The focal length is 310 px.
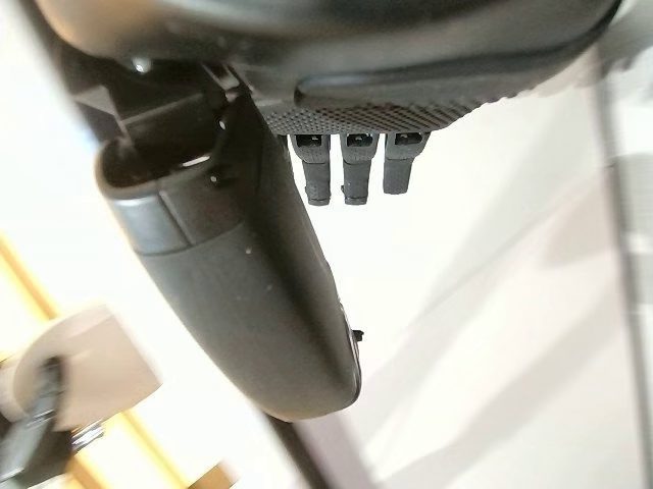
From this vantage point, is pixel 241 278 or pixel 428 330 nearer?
pixel 241 278

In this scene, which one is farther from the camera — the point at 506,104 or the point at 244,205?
the point at 506,104

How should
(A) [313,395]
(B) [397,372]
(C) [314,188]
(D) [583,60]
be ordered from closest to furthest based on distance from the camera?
(A) [313,395], (C) [314,188], (B) [397,372], (D) [583,60]

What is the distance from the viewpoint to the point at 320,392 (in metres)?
0.085

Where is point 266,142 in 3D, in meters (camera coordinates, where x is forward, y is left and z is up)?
(0.061, 0.011, 0.022)

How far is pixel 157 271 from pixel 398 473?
437 mm

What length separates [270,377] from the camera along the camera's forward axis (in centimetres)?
7.6

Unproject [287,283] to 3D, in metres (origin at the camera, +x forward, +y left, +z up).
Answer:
(0.065, 0.008, -0.006)

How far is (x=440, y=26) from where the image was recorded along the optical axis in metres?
0.045

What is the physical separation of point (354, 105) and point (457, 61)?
23 millimetres

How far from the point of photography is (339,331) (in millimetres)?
83

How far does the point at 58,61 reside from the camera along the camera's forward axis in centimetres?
22.6

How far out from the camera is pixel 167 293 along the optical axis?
0.204 feet

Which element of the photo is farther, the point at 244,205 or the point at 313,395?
the point at 313,395

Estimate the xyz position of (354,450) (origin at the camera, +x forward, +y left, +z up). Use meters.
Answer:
(0.350, -0.033, -0.222)

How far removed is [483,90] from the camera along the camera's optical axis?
6.0 cm

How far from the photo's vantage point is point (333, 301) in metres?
0.080

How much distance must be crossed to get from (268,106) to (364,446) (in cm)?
38.8

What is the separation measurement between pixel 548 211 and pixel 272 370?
1.927ft

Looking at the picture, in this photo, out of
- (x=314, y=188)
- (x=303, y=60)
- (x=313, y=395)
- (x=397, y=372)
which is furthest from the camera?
(x=397, y=372)

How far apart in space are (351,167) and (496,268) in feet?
1.265

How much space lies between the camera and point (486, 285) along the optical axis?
44.7 cm

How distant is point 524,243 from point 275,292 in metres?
0.530
